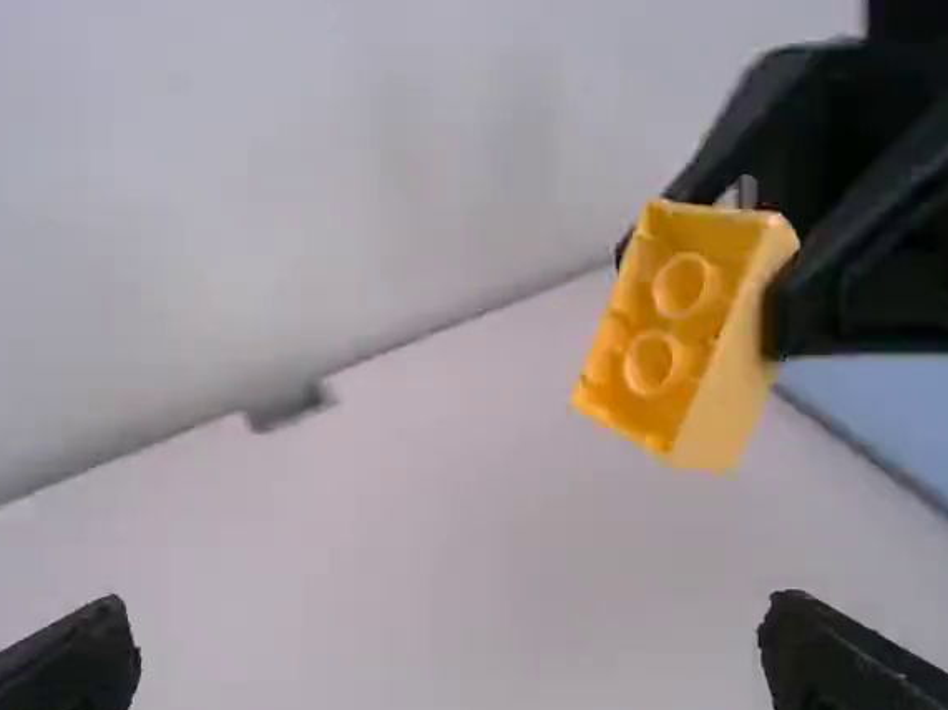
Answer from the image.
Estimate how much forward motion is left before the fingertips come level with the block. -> Approx. 37 millimetres.
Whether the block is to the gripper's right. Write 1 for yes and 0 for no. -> 1
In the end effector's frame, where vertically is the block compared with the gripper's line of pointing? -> Just 24 millimetres up.
